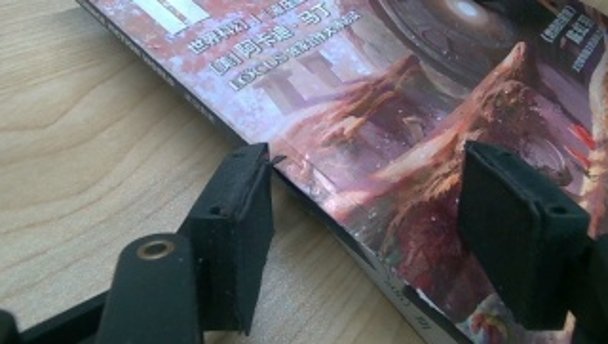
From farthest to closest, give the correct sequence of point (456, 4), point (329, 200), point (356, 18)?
point (456, 4), point (356, 18), point (329, 200)

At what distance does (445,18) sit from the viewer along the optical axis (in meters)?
0.160

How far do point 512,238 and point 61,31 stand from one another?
150 millimetres

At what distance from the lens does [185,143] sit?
0.421 feet

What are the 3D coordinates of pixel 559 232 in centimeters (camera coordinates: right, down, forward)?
(4.2, 1.0, 6.5)

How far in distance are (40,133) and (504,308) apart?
0.418 feet

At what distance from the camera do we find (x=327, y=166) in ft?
0.317

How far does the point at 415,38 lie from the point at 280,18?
0.050m

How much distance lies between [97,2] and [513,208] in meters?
0.117

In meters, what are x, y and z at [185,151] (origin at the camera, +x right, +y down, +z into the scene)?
(-0.036, -0.006, 0.127)

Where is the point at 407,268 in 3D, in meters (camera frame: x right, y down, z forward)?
(0.022, 0.020, 0.087)

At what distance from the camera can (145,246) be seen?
0.222 feet

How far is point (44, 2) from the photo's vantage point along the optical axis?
146mm

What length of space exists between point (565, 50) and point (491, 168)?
0.404ft

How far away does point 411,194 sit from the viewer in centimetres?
9.7

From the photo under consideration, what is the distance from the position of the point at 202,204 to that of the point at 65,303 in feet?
0.167

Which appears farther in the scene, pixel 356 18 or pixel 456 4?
pixel 456 4

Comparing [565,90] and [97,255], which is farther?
[565,90]

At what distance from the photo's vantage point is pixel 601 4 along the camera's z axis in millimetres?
257

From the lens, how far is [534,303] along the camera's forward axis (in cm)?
7.0

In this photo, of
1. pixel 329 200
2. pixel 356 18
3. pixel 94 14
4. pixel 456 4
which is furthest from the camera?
pixel 456 4

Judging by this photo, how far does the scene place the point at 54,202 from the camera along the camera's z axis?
0.110 m
